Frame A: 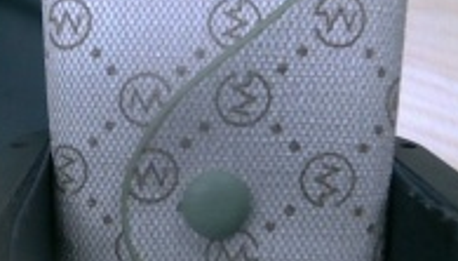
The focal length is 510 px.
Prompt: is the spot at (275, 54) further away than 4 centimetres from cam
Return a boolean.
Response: true

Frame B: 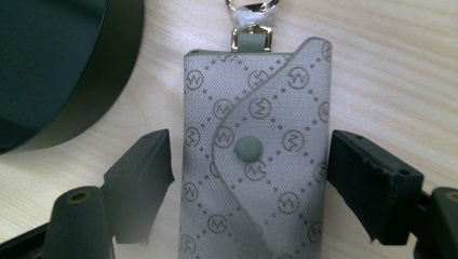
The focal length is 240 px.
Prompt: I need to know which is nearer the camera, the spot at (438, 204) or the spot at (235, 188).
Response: spot at (438, 204)

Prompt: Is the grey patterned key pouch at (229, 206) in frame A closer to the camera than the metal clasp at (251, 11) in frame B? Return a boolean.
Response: true

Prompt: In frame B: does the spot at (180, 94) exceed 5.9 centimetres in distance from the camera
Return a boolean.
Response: true

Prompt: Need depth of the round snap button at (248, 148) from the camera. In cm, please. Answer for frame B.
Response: 9.0

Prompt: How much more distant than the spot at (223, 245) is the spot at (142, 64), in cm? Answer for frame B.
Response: 2.2

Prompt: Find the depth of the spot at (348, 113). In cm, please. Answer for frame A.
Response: 7.8

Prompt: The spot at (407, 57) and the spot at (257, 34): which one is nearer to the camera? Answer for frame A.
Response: spot at (257, 34)

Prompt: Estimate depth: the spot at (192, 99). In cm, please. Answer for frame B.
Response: 10.0

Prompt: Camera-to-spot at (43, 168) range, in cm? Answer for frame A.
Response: 8.0

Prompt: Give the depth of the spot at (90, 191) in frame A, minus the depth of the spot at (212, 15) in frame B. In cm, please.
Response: -3.9

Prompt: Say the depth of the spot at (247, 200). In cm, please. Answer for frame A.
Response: 7.8

